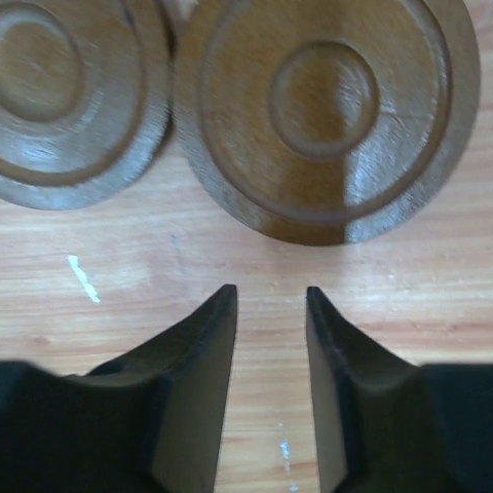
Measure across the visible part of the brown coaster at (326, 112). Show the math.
Real size ~ 10.9 cm
Edges: (178, 122), (473, 122)
Apparent size = 473 - 178 = 295 px
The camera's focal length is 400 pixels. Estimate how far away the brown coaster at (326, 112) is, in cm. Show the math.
Distance from the camera = focal length * real size / apparent size = 400 * 10.9 / 295 = 14.8 cm
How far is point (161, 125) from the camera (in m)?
0.15
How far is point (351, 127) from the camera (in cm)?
14.7
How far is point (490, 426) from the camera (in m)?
0.03
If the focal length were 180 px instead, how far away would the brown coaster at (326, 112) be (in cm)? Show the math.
Distance from the camera = focal length * real size / apparent size = 180 * 10.9 / 295 = 6.7 cm
